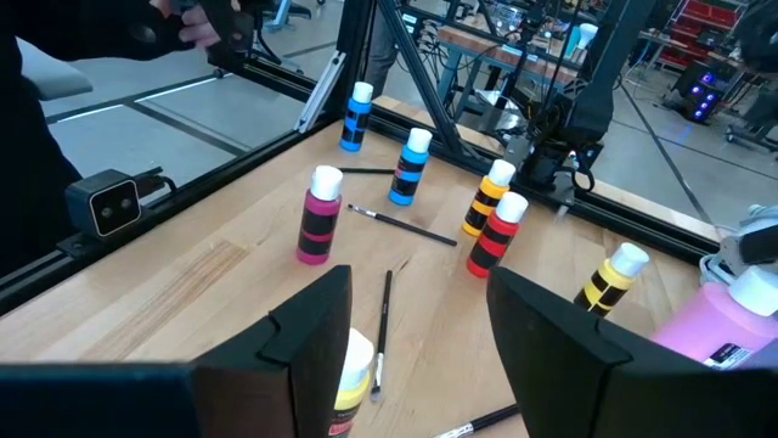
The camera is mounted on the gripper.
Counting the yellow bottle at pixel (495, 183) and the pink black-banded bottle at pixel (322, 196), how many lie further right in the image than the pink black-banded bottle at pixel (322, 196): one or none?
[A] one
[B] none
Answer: A
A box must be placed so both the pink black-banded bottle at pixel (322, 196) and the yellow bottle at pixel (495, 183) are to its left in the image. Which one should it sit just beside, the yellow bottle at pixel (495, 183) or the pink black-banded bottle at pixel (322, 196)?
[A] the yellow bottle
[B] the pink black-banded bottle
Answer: A
